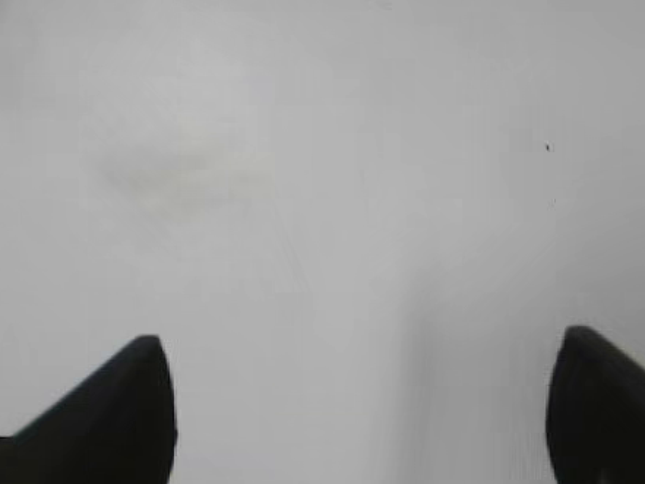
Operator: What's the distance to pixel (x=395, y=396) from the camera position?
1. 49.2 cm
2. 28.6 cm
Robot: 2
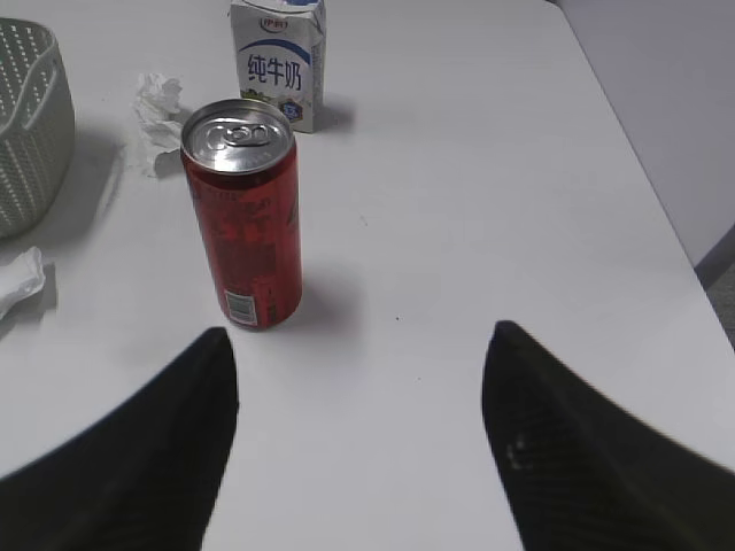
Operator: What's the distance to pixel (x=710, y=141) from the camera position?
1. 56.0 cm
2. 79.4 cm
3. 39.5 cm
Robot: 3
